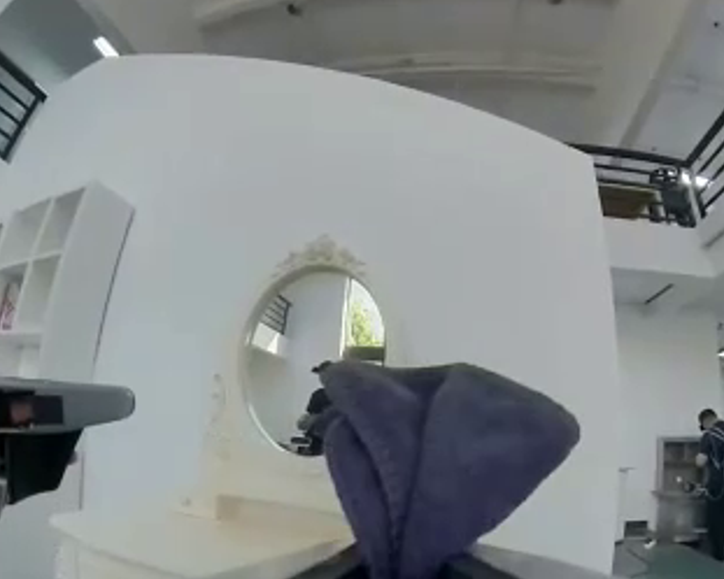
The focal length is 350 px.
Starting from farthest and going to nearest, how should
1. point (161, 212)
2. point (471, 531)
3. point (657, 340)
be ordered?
1. point (657, 340)
2. point (161, 212)
3. point (471, 531)

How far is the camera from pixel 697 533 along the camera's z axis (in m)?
2.115

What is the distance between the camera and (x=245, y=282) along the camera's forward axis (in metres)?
1.204

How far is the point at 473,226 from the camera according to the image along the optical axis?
3.599 feet

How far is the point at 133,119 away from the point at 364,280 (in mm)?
1803

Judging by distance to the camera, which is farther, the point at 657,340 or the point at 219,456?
the point at 657,340

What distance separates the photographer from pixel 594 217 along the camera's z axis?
3.428 feet

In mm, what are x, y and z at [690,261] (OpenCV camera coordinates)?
(2862, -395, 2369)

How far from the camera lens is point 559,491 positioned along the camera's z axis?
0.744 m

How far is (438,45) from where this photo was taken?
4745mm

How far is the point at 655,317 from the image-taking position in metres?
3.452

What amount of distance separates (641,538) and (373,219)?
4133 millimetres

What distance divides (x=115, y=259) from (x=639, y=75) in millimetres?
5545

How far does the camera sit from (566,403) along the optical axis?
83.5 centimetres

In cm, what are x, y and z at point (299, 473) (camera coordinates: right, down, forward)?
(-18.8, 50.8, 88.9)

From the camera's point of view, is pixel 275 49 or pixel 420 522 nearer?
pixel 420 522

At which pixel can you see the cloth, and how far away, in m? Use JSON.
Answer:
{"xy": [410, 480], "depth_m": 0.087}

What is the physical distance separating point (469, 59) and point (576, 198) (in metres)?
5.028
